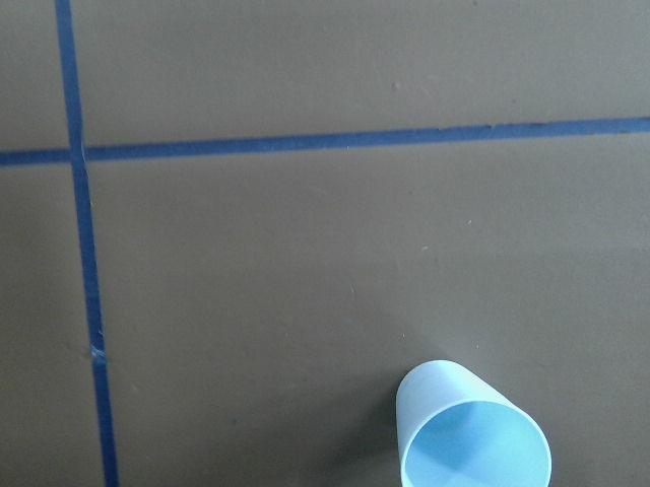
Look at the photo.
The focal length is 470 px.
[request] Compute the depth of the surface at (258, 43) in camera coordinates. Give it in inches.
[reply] ~11.7 in
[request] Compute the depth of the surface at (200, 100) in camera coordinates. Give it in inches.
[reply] ~11.8 in
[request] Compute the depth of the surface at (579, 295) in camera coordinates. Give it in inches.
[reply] ~12.5 in
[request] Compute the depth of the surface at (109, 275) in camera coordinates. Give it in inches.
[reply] ~12.2 in
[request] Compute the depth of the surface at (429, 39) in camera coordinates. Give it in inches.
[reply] ~11.8 in
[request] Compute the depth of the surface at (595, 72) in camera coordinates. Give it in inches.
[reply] ~11.9 in
